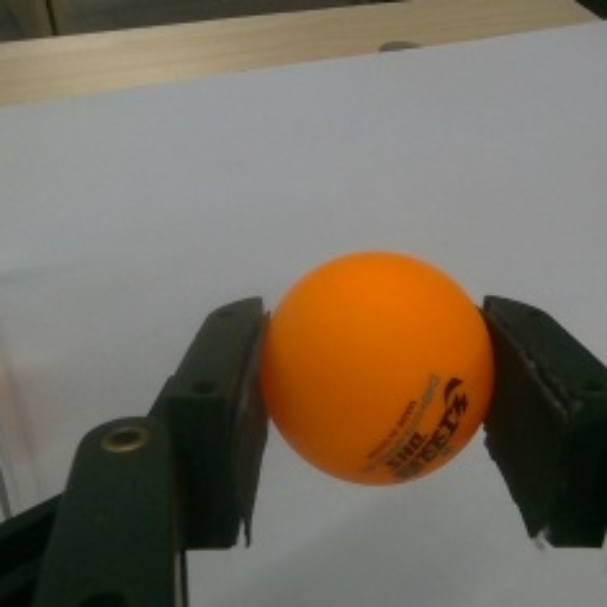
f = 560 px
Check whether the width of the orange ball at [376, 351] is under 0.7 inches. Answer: nope
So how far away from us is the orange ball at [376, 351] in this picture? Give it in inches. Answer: 2.7
